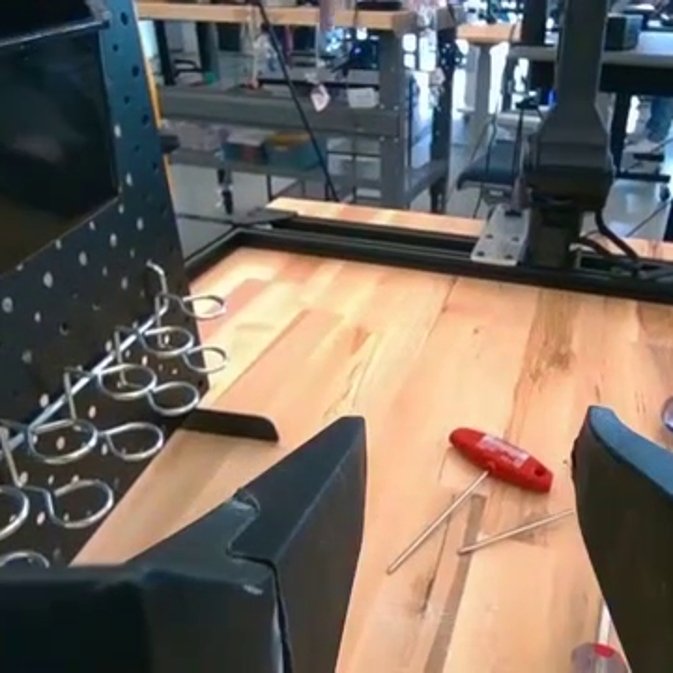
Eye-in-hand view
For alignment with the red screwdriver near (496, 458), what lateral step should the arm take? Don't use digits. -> Four centimetres to the right
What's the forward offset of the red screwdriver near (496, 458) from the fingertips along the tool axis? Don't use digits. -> Twenty-five centimetres
